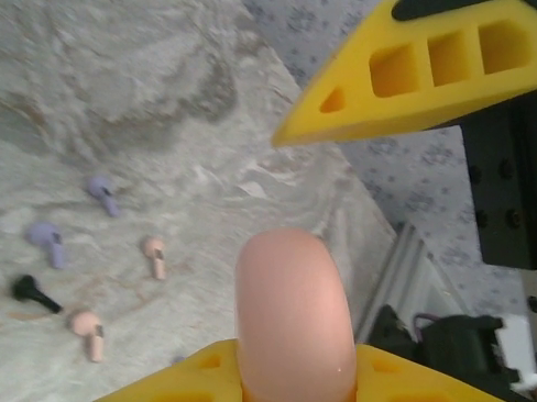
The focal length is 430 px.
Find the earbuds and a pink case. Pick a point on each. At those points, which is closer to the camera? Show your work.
Earbuds: pixel (94, 334), depth ≈ 27.9 cm
Pink case: pixel (296, 320), depth ≈ 6.9 cm
Compare the depths: 6.9 < 27.9
Answer: pink case
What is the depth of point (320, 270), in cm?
7.6
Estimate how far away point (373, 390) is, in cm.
6.9
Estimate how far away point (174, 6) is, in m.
0.493
